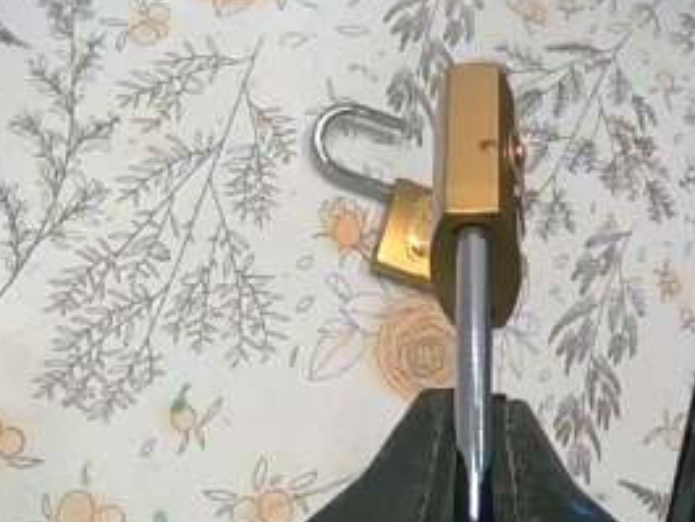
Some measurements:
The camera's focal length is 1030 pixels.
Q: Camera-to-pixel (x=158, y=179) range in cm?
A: 36.7 cm
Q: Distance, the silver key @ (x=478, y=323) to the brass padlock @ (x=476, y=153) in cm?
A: 2.3 cm
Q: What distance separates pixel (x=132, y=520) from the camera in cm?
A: 32.7 cm
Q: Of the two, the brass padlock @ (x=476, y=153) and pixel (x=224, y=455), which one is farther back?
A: pixel (x=224, y=455)
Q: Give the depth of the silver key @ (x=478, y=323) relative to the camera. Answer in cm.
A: 12.7 cm
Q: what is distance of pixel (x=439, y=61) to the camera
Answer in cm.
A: 41.4 cm
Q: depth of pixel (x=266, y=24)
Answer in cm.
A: 39.9 cm
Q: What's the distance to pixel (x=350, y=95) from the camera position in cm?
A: 39.8 cm
